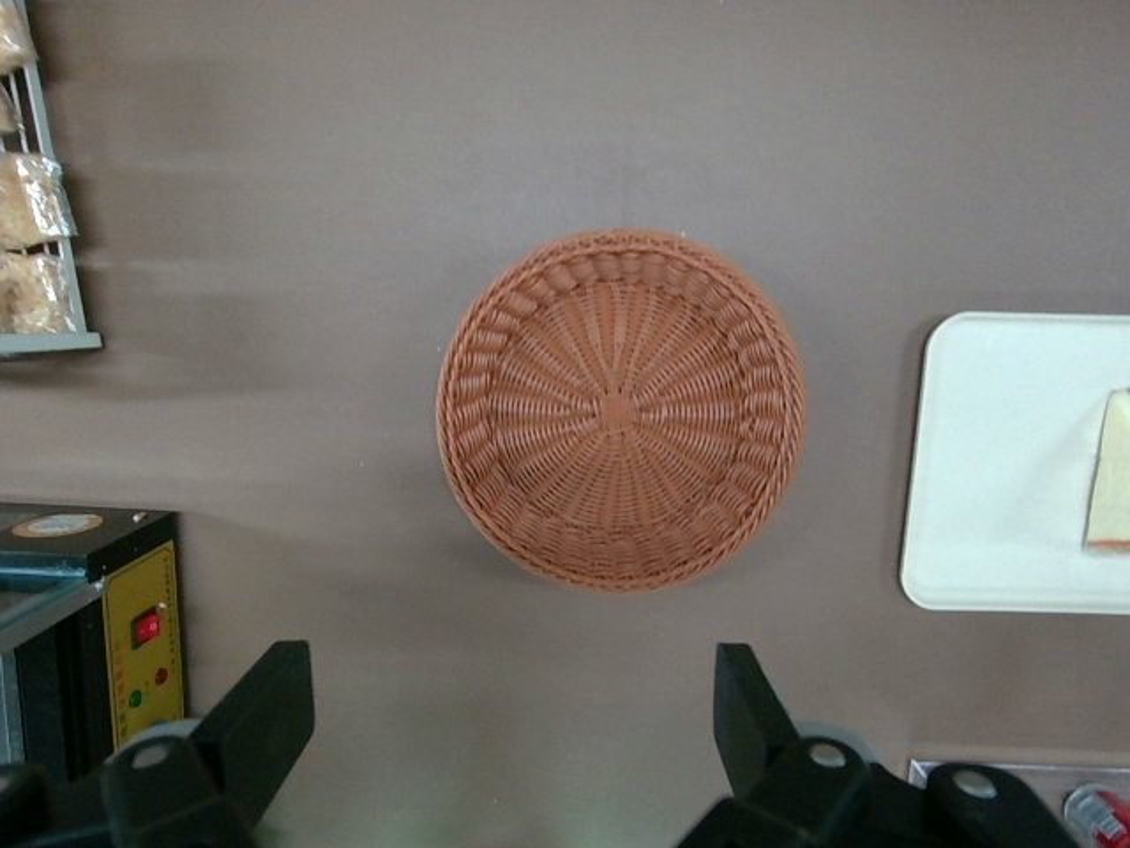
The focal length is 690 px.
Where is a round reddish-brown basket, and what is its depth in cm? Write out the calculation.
Location: (622, 405)
Opposite edges: (438, 410), (802, 410)
Size in pixels = 802 - 438 = 364 px
Real size: about 28.7 cm
Distance = focal length * real size / size in pixels = 690 * 28.7 / 364 = 54.4 cm
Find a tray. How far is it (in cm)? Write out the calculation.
Location: (1017, 384)
Opposite edges: (1016, 313), (1016, 610)
Size in pixels = 610 - 313 = 297 px
Real size: about 26.8 cm
Distance = focal length * real size / size in pixels = 690 * 26.8 / 297 = 62.3 cm
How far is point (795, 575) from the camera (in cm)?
62.3
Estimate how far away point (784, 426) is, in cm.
54.5
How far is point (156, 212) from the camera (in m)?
0.576
